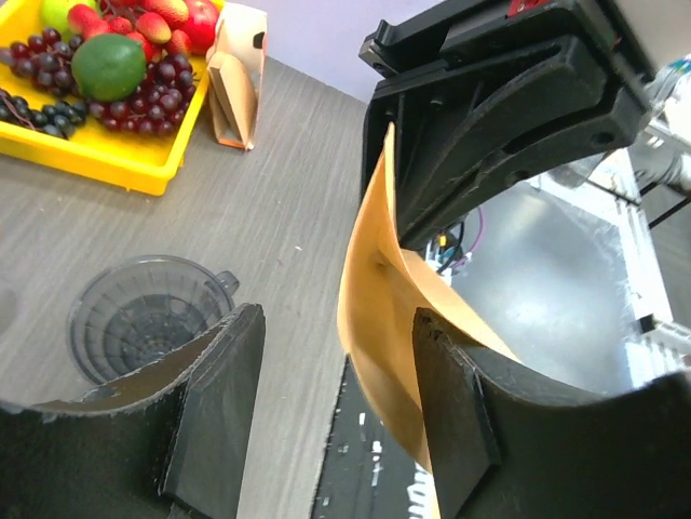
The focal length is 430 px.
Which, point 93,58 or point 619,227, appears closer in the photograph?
point 93,58

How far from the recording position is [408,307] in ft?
0.503

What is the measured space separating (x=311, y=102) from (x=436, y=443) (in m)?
0.687

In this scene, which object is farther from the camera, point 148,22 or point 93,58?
point 148,22

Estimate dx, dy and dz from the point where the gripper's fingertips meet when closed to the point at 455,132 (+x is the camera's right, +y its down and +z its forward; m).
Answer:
(0.043, -0.066, 0.006)

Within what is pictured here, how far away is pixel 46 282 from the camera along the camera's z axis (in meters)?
0.429

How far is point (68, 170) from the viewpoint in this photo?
1.610 feet

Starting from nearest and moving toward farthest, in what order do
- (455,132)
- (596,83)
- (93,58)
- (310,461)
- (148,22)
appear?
(596,83)
(455,132)
(310,461)
(93,58)
(148,22)

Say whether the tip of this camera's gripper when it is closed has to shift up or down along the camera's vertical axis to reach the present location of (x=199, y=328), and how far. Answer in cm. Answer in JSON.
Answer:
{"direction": "down", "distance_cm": 3.3}

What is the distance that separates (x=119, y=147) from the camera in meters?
0.529

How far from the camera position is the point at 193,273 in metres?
0.316

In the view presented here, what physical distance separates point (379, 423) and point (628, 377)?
446mm

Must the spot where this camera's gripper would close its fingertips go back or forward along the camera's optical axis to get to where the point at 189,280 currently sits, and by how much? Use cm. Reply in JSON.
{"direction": "forward", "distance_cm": 16.9}

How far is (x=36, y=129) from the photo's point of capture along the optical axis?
47.2 centimetres

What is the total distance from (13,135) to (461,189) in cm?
47.9

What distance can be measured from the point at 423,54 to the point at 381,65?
1.9 cm

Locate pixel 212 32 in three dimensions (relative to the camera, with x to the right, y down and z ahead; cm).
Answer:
(-19.6, -33.3, 61.2)

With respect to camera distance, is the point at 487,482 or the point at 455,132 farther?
the point at 455,132

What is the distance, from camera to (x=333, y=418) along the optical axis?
468mm

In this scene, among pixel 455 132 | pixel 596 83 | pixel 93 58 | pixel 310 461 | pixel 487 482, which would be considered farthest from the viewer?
pixel 93 58

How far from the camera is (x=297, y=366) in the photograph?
48.1cm

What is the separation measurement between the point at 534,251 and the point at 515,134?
0.638 m

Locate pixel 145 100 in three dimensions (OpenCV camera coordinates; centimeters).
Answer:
(-25.3, -20.3, 52.8)

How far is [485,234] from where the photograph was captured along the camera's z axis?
70.6 cm

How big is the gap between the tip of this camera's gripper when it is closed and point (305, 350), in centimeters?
35.7

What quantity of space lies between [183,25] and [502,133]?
1.849 feet

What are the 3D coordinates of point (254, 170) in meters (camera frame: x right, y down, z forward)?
(-0.130, -0.129, 0.599)
